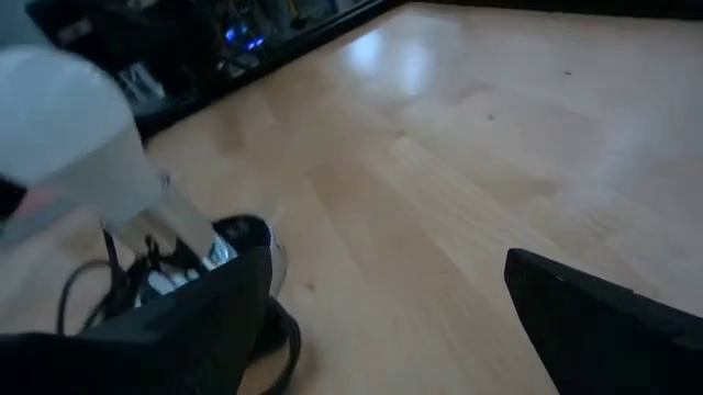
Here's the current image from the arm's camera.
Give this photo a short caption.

Gripper's view over a pale wooden surface

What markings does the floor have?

It has a wood-grain plank pattern with a few small dark spots.

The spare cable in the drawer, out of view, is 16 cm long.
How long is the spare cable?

The spare cable is 16 cm long.

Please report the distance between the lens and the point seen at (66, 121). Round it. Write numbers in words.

fifteen centimetres

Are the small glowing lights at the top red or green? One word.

Blue

